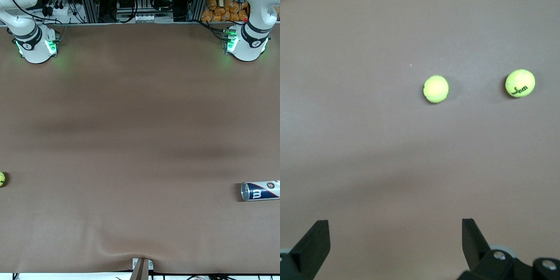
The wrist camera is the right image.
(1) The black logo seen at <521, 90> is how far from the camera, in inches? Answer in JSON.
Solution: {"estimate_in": 22.3}
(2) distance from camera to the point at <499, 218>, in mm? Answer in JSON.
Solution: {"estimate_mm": 666}
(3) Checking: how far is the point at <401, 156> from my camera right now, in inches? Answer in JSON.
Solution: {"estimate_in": 25.6}
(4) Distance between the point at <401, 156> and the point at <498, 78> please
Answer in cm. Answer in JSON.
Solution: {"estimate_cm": 34.0}
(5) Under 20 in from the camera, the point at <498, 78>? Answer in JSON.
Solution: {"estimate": false}
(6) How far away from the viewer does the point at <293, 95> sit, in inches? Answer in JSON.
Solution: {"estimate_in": 24.9}
